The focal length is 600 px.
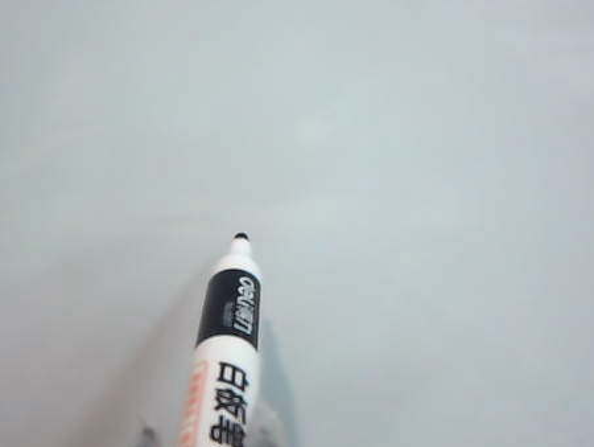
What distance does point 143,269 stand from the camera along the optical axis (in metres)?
0.253

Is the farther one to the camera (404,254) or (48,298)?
(48,298)

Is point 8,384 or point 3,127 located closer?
point 3,127

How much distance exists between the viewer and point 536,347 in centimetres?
23.6

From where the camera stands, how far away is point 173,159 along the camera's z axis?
0.241 meters

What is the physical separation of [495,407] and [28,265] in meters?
0.207

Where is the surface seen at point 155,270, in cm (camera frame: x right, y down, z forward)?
(-6.0, 2.0, 25.2)

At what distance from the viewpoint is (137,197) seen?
0.244m

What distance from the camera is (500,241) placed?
0.757 ft

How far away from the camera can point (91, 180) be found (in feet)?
0.804

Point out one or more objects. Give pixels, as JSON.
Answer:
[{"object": "whiteboard", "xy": [424, 91]}, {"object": "pen", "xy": [221, 382]}]

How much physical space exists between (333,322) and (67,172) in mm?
126

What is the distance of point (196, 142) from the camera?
238mm

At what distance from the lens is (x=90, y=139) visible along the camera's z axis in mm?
244

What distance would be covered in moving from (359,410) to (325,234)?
3.14 inches

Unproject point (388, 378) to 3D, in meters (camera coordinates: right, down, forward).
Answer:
(0.038, 0.064, 0.252)

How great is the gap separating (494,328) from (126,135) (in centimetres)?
16.4
